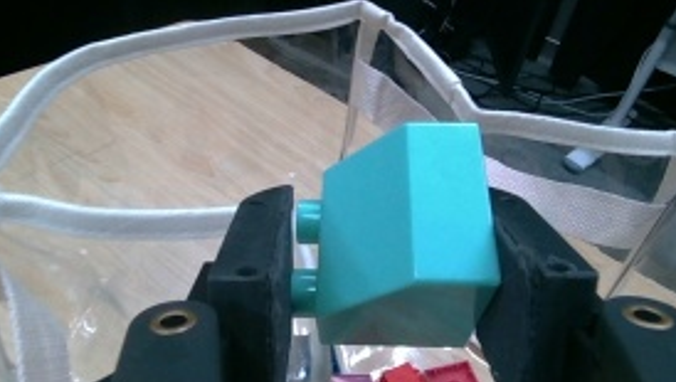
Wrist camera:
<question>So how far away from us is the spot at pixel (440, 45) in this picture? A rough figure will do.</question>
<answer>~2.0 m</answer>
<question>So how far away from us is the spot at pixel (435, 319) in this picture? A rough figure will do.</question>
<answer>~0.1 m</answer>
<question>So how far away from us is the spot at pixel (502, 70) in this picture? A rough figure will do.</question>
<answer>~1.8 m</answer>
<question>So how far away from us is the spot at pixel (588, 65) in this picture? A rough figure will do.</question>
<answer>~2.0 m</answer>
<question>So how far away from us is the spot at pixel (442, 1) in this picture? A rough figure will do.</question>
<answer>~1.9 m</answer>
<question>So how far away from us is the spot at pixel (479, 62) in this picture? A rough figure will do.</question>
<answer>~2.0 m</answer>
